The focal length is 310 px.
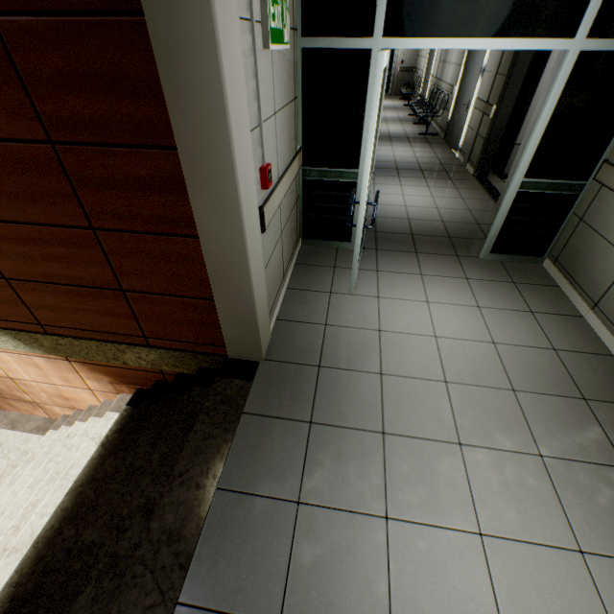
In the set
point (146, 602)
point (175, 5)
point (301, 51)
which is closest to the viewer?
point (175, 5)

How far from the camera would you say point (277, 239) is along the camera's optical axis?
279cm

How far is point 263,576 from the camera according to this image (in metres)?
1.53

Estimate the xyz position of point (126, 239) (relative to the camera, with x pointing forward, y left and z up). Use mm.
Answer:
(1995, 1175, 440)

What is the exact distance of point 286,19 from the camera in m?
2.16

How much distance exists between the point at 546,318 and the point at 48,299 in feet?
14.7

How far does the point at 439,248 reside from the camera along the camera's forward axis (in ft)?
13.1

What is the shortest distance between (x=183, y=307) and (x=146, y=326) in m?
0.48

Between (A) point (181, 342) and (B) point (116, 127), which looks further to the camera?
(A) point (181, 342)

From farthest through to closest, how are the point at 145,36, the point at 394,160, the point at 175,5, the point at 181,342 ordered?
1. the point at 394,160
2. the point at 181,342
3. the point at 145,36
4. the point at 175,5

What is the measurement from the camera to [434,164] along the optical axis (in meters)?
6.81

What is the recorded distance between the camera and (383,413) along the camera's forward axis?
221cm

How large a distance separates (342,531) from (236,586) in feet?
1.92

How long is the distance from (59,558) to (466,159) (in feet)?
27.4

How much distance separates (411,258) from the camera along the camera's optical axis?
3809mm

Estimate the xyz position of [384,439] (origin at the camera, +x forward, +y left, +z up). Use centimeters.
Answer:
(206, -52, -89)

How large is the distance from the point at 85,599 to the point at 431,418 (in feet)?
7.31

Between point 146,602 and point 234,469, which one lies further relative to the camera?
point 234,469

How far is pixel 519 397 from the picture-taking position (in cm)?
231

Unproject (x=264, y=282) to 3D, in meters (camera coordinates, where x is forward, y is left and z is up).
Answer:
(2.34, 0.33, 0.19)

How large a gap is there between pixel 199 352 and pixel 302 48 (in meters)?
2.88

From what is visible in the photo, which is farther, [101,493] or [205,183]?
[101,493]

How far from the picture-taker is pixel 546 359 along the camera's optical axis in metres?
2.60
